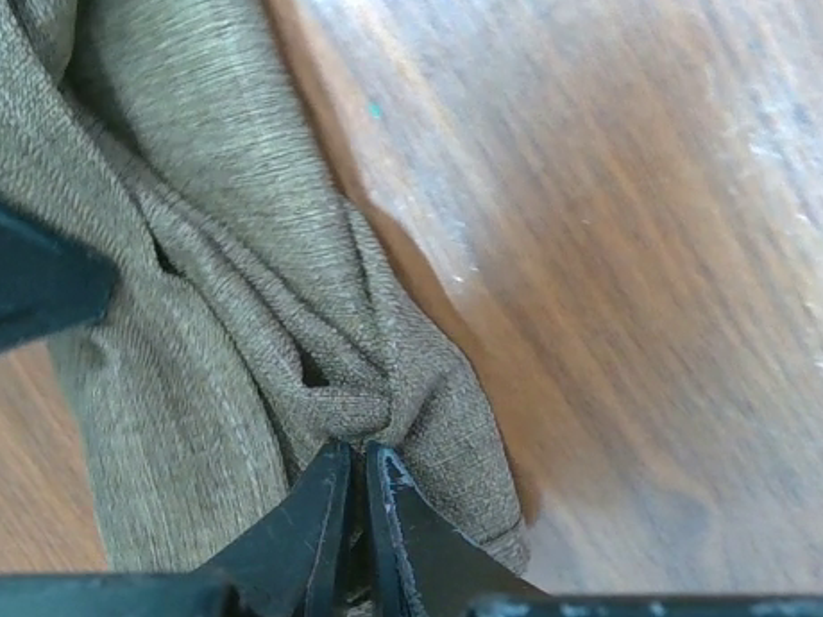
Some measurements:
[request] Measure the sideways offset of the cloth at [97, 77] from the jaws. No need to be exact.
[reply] It comes to 5 cm to the left.
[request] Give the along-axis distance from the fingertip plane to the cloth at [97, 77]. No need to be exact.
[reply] Roughly 6 cm.
